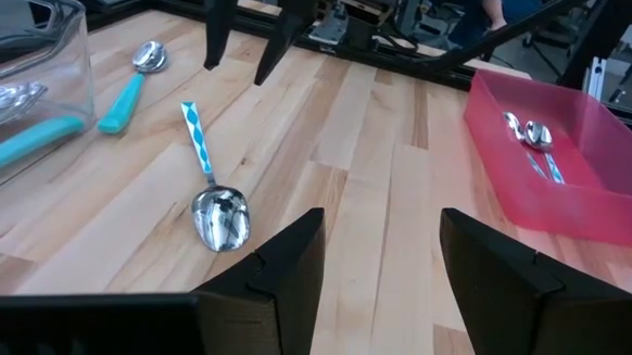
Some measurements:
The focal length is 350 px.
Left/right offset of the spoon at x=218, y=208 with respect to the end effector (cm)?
left by 11.5

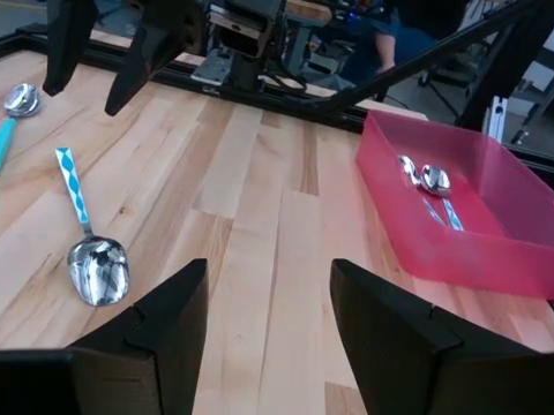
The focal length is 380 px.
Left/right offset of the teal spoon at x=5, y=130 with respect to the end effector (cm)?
left by 25.4

